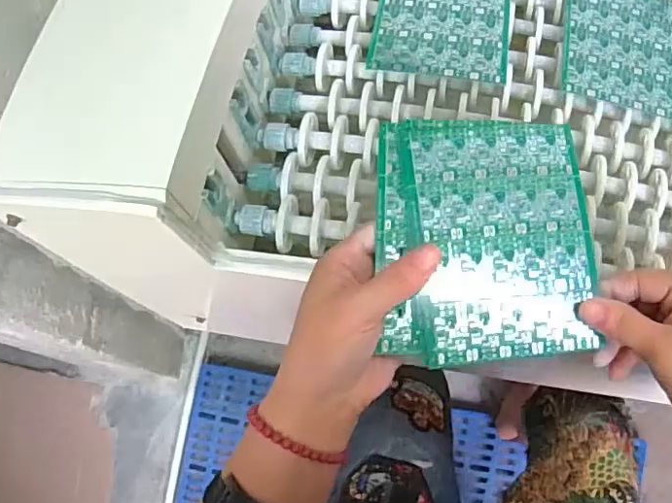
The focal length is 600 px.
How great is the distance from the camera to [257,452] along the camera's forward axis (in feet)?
1.073

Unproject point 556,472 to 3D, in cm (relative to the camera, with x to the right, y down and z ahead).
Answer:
(24.1, 23.6, 59.1)

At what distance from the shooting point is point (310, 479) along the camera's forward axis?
32.9 centimetres

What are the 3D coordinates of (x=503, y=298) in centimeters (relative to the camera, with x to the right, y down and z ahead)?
(9.4, 2.5, 32.8)

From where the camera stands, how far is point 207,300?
1315 mm

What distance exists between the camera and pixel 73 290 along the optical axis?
89.7 centimetres

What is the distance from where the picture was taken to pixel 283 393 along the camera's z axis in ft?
1.068

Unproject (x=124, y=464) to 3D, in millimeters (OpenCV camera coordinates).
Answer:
(-525, 501, 1336)

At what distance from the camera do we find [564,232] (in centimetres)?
33.5

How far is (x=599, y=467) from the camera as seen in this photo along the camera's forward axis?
1.909 feet

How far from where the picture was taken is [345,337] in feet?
1.045

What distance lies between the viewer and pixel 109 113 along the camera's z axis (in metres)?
0.342
